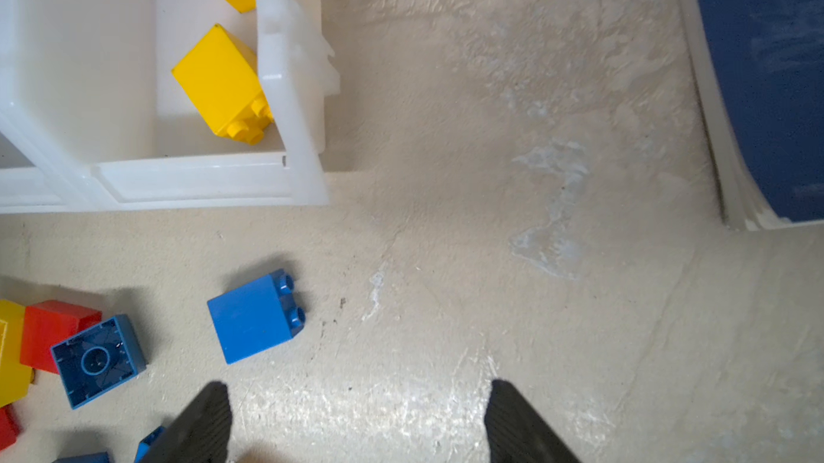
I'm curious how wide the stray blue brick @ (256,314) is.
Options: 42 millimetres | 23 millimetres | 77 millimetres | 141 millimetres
42 millimetres
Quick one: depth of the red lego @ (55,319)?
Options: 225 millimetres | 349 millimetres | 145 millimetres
225 millimetres
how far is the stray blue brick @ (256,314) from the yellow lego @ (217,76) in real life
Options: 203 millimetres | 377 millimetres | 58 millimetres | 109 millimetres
109 millimetres
